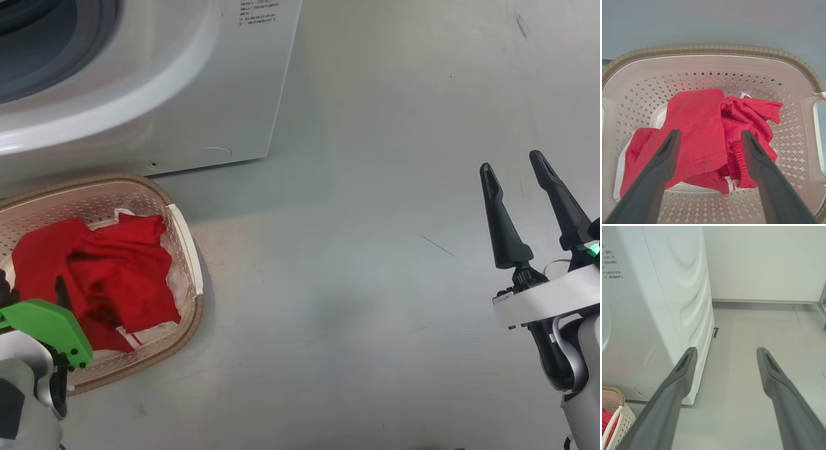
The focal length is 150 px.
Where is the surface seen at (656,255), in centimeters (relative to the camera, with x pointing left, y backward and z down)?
(9.8, -27.2, -14.0)

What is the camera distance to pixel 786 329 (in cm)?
76.9

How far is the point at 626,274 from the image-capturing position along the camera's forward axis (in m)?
0.22

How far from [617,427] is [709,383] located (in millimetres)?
310

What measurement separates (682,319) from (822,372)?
0.55 m

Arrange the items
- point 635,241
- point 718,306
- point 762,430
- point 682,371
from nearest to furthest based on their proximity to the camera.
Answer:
point 682,371 < point 635,241 < point 762,430 < point 718,306

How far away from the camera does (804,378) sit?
21.48 inches

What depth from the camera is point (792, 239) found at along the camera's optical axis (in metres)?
0.67

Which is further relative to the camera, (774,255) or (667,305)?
(774,255)

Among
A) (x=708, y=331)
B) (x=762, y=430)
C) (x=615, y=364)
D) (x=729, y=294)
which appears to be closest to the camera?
(x=615, y=364)

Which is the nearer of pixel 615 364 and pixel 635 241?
pixel 635 241

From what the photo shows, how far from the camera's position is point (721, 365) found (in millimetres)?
632

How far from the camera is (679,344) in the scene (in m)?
0.37

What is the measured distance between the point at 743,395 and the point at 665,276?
1.406 feet

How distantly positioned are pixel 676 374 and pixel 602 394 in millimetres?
478

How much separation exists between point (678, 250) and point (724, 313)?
614 mm

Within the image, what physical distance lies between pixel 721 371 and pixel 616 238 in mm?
508

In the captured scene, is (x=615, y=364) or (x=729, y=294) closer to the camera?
(x=615, y=364)

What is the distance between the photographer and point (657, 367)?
0.36 metres

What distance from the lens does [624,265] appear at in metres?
0.22

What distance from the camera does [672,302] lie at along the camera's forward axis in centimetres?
33.6

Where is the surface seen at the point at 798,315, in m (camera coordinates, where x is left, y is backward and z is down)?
(-0.470, -0.853, -0.126)

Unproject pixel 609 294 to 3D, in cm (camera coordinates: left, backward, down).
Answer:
(16.3, -24.5, -6.8)
